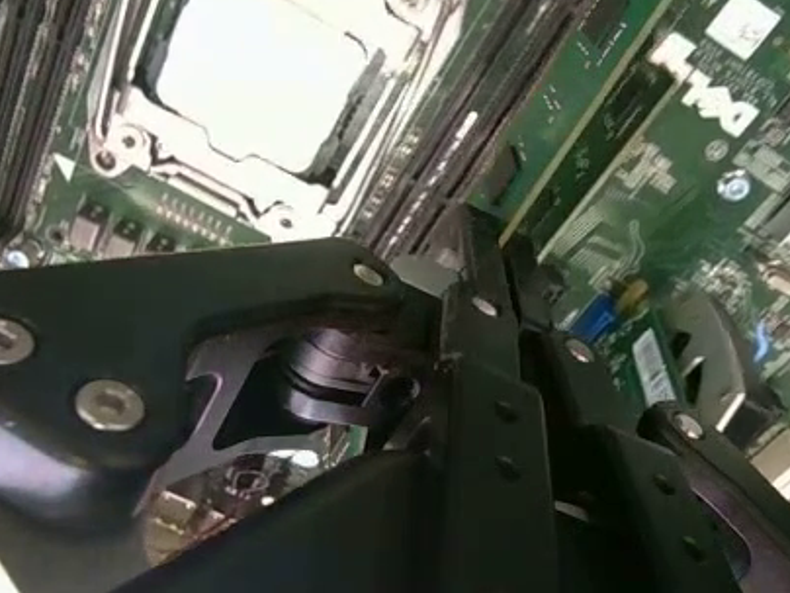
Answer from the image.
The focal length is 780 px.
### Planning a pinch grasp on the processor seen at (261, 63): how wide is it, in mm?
~45 mm

